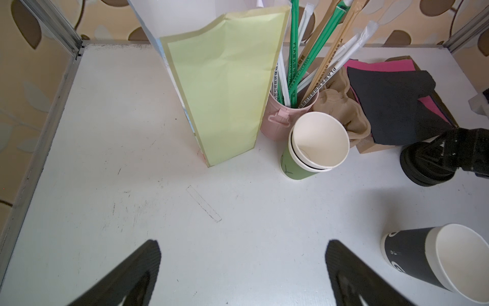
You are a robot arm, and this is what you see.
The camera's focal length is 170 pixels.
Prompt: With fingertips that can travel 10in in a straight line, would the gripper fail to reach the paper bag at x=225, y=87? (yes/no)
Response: No

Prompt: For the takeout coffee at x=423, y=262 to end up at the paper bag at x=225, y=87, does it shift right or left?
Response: Left

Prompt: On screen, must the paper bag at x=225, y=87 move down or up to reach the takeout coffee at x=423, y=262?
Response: Down

